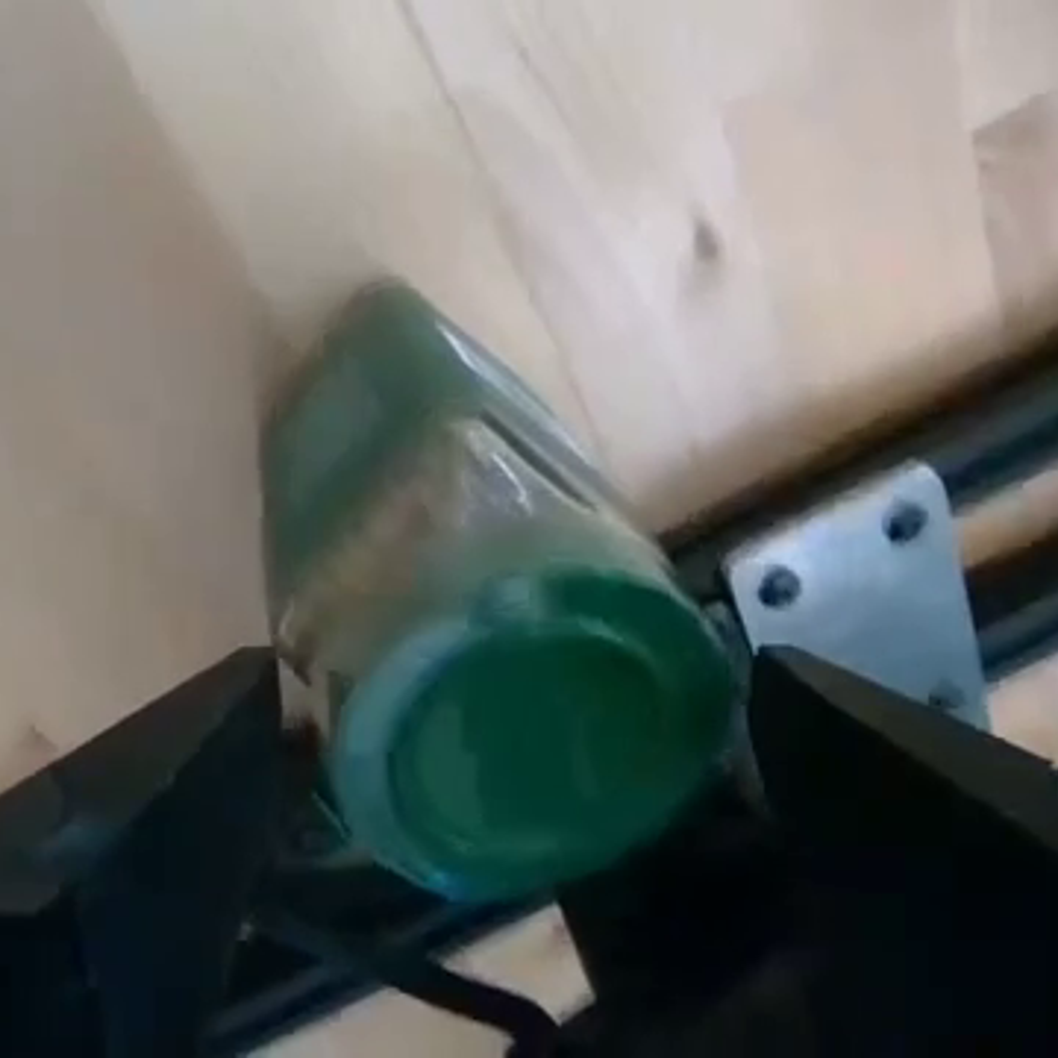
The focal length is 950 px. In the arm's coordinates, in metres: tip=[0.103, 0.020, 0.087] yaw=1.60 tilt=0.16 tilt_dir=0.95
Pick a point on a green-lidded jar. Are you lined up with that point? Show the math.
Green-lidded jar: at (480, 677)
Going straight down, the gripper lands at: (424, 408)
Gap right in the picture ≈ -0.007 m (measured in the arm's xy plane; from this camera angle, the point appears right of the landing spot)
Gap up in the picture ≈ 0.008 m (measured in the arm's xy plane; from this camera angle, the point appears below the landing spot)
Picture right, in the arm's axes = (cos(yaw), sin(yaw)) = (cos(1.60), sin(1.60)) = (-0.029, 1.000)
Picture up, in the arm's axes = (-sin(yaw), cos(yaw)) = (-1.000, -0.029)
Move = gap right · picture right + gap up · picture up = -0.007 · (-0.029, 1.000) + 0.008 · (-1.000, -0.029) = (-0.008, -0.007) m
New position = tip + move = (0.103, 0.020) + (-0.008, -0.007) = (0.095, 0.013) m
Length of the move = √((-0.008)² + (-0.007)²) = 0.011 m
Lined up (within 0.02 m)? 0.011 < 0.02, so yes
